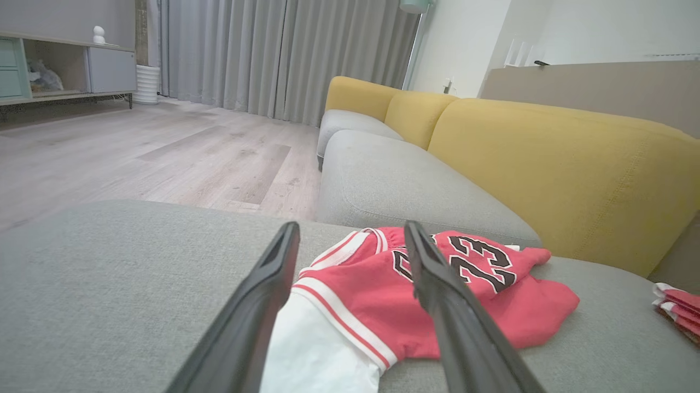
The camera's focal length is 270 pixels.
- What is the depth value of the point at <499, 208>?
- about 754mm
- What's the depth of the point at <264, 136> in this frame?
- about 2427mm
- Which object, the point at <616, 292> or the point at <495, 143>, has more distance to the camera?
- the point at <495, 143>
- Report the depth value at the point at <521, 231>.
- about 674mm
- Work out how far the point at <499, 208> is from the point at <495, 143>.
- about 388mm
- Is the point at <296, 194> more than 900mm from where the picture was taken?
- yes
